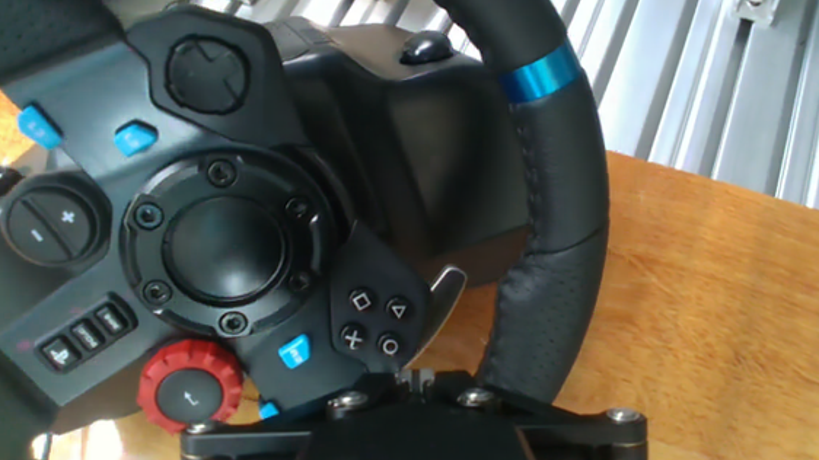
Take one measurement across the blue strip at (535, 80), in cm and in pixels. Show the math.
True span ≈ 2.3 cm
Endpoints: (509, 96), (576, 57)
Span in the image = sqrt((576 - 509)^2 + (96 - 57)^2) = 78 px
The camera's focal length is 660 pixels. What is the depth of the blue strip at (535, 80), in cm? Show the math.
Depth = focal length * true span / span in the image = 660 * 2.3 / 78 = 19.5 cm
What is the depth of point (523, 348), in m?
0.25
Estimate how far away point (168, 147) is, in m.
0.22
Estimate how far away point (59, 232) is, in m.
0.22
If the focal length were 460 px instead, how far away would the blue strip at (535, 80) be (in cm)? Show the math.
Depth = focal length * true span / span in the image = 460 * 2.3 / 78 = 13.6 cm
